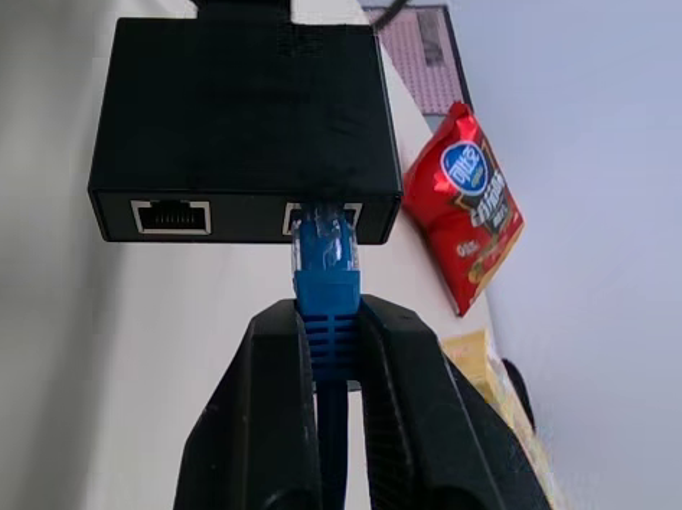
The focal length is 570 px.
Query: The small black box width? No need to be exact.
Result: 0.06 m
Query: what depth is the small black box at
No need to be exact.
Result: 0.12 m
